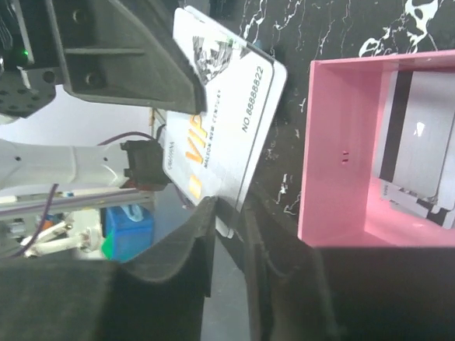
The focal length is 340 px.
> Give me the longest visible dimension of the grey-white credit card at (424, 92). Measure in m.
0.09m
> Judging by the image, how wide do you think the grey-white credit card at (424, 92) is in m?
0.05m
